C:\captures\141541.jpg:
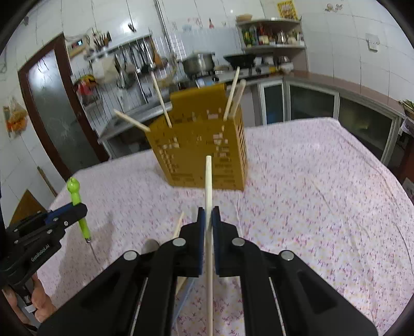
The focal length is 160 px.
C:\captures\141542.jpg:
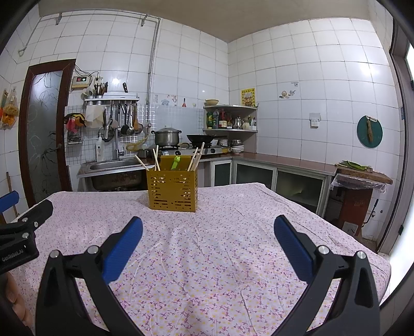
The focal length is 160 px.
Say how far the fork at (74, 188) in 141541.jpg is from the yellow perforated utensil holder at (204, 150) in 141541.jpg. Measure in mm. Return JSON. {"value_mm": 187}
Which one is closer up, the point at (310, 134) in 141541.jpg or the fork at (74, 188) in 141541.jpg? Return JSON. {"value": "fork at (74, 188) in 141541.jpg"}
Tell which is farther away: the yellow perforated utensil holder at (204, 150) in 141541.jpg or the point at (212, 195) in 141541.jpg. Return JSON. {"value": "point at (212, 195) in 141541.jpg"}
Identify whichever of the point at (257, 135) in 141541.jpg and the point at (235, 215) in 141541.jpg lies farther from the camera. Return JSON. {"value": "point at (257, 135) in 141541.jpg"}
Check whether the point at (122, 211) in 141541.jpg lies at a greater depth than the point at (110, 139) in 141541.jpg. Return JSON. {"value": false}
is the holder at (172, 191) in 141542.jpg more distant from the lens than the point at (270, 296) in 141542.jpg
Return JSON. {"value": true}
